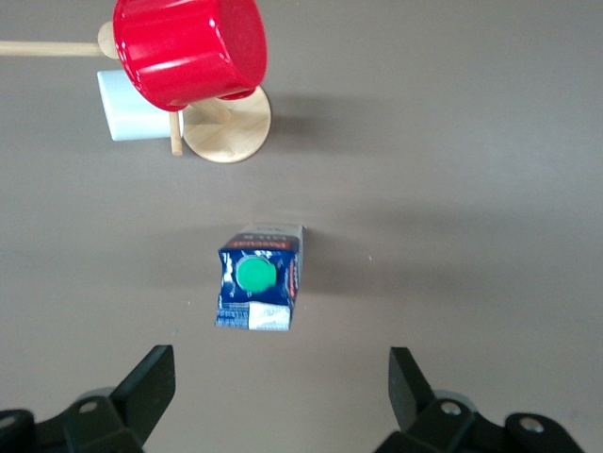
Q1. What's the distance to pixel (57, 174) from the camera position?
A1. The camera sees pixel (57, 174) at a depth of 20.3 inches.

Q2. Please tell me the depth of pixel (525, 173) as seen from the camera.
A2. The distance from the camera to pixel (525, 173) is 20.0 inches.

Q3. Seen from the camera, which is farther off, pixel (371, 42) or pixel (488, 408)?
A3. Between pixel (371, 42) and pixel (488, 408), the object deeper in the scene is pixel (488, 408).

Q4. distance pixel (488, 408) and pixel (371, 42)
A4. Between pixel (488, 408) and pixel (371, 42), the distance is 22.2 inches.

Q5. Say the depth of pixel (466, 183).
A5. Pixel (466, 183) sits 20.1 inches from the camera.

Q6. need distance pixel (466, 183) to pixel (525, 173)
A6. The straight-line distance between pixel (466, 183) and pixel (525, 173) is 3.2 inches.

